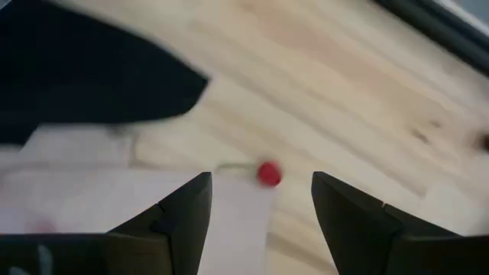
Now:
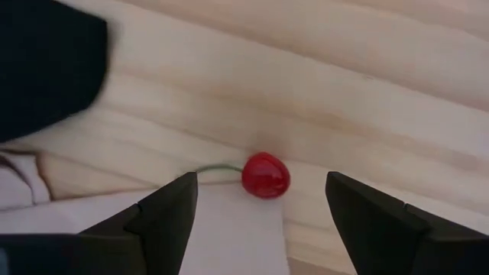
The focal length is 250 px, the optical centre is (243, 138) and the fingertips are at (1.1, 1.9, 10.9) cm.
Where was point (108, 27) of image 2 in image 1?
[206, 82]
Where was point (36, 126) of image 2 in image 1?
[143, 118]
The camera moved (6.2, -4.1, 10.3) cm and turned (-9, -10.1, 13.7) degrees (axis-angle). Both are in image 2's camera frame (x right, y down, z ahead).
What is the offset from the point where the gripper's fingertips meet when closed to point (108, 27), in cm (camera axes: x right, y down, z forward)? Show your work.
In image 1: (206, 82)
Lens distortion: small
Corrected for the turn = (206, 82) rotated by (9, 10.1, -13.7) degrees = (232, 46)
Disparity in x = 232 - 108 = 124 px
Pixels from centre = 232 - 243 = -11 px
Depth = (focal length · move right - pixels from centre · move ahead) / disparity = (250 · 6.2 - (-11) · 10.3) / 124 = (1550 - (-113.3)) / 124 = 1663.3 / 124 = 13.4 cm
Right of the camera ≈ -7.3 cm
Down from the camera ≈ -6.1 cm
Offset = (right, down, depth) - fingertips = (-7.3, -6.1, 13.4) - (1.1, 1.9, 10.9) = (-8.4, -8.0, 2.5) cm
Between the fingers? no
